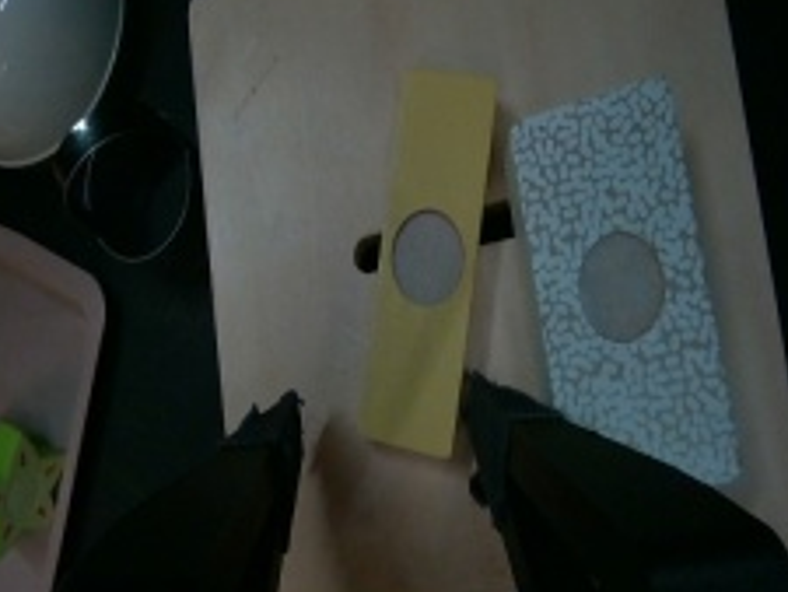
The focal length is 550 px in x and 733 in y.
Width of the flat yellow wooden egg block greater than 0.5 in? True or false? True.
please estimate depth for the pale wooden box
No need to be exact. Approximately 6 in.
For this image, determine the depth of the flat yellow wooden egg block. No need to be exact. The flat yellow wooden egg block sits about 6 in away.
